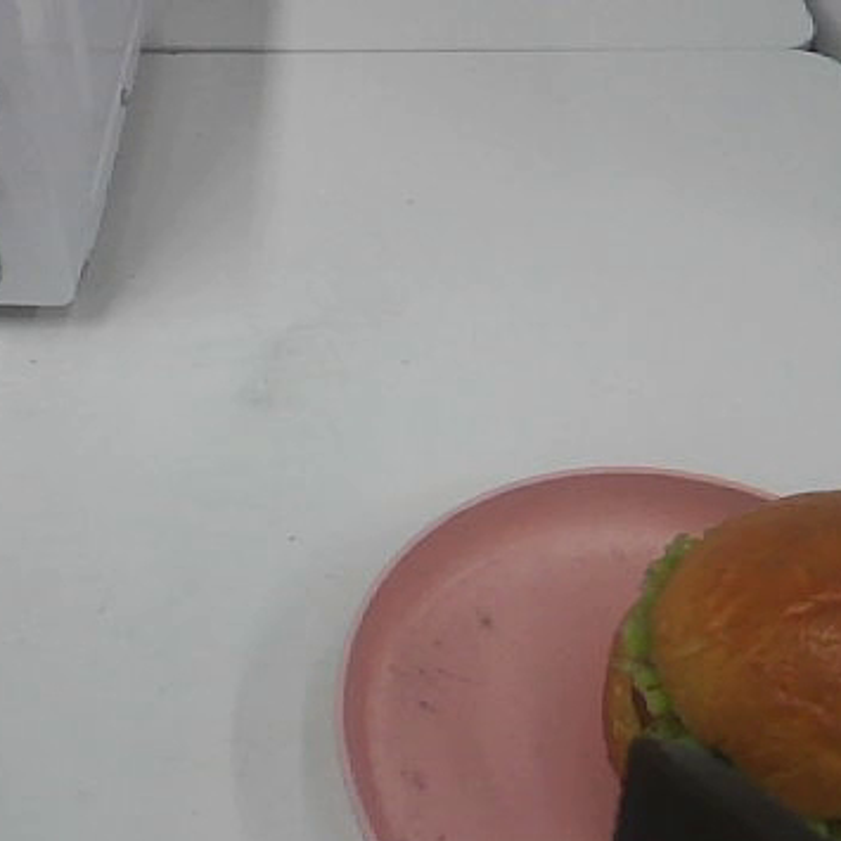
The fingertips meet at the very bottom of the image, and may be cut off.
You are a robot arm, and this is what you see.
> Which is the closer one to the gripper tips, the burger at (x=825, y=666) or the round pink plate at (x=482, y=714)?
The burger is nearer.
